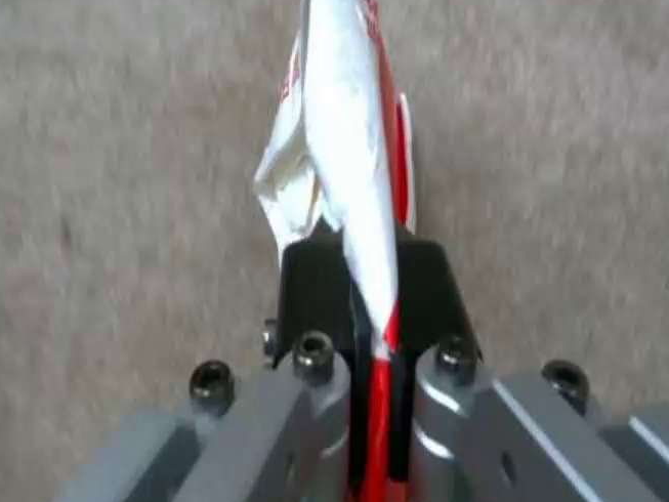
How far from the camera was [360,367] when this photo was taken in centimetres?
10.4

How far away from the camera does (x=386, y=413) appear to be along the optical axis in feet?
0.34

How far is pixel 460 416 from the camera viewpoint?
93mm

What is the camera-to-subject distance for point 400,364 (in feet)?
0.34

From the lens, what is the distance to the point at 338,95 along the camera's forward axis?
130 mm

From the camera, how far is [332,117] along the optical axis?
0.13 metres

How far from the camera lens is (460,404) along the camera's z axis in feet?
0.31

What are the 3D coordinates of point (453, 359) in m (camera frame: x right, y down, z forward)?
(0.023, 0.016, 0.097)

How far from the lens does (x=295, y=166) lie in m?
0.15

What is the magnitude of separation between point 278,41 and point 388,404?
15.2 cm

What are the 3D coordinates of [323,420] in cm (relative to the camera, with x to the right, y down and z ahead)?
(-0.2, 2.3, 9.1)

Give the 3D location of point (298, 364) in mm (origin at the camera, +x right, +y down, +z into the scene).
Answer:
(-7, 16, 95)

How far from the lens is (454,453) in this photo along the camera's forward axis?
0.315 feet
